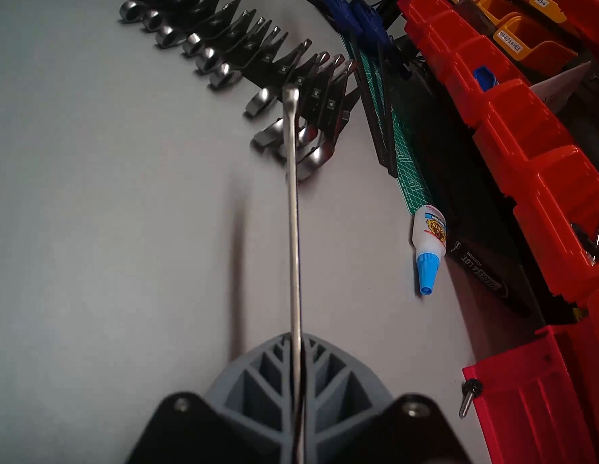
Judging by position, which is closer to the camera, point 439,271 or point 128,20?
point 128,20

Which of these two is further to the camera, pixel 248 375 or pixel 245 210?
pixel 245 210

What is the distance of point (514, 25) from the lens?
17.40 inches

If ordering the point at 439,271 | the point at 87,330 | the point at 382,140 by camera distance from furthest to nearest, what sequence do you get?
the point at 382,140
the point at 439,271
the point at 87,330

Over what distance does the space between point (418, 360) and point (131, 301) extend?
190 mm

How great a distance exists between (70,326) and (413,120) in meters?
0.540

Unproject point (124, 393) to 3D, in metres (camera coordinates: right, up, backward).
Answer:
(-0.068, -0.062, -0.117)

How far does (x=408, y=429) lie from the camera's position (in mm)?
65

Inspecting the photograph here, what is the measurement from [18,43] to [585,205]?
0.457 m

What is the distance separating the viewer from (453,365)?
243 millimetres

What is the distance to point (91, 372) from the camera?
4.49 inches

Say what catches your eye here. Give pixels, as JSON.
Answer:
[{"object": "wrench", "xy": [295, 219]}]

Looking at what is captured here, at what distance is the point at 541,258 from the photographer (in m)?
0.235

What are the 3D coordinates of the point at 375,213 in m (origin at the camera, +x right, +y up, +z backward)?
(0.070, 0.017, -0.298)

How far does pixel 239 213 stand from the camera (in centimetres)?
20.4

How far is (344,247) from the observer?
245 millimetres

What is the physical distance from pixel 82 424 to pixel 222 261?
99mm

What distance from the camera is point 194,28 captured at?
10.79 inches
